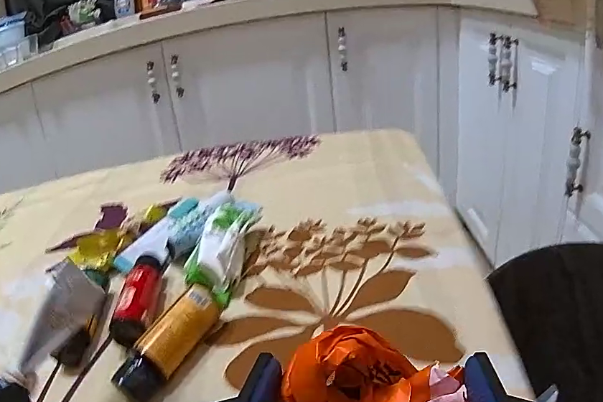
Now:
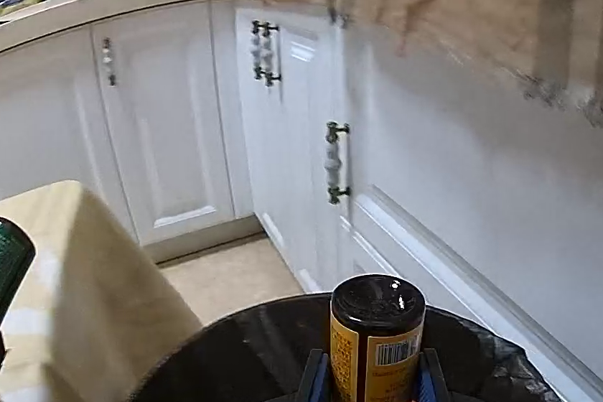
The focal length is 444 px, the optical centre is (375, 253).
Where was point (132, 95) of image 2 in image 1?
[360, 81]
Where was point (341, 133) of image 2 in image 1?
[583, 137]
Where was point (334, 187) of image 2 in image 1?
[571, 182]
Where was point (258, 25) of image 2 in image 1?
[497, 37]
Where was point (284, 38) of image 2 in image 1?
[522, 52]
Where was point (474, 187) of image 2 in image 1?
out of view
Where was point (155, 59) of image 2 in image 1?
[385, 53]
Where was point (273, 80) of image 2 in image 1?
[508, 87]
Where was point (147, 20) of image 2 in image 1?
[380, 17]
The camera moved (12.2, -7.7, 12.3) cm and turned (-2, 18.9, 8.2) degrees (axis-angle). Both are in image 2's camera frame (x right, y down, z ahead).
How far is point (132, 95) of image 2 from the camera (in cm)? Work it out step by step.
Same point in image 1: (360, 81)
Lens distortion: too large to triangulate
Depth by eye ≈ 90.2 cm
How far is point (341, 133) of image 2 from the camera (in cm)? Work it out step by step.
Same point in image 1: (583, 137)
Lens distortion: too large to triangulate
Depth by eye ≈ 55.4 cm
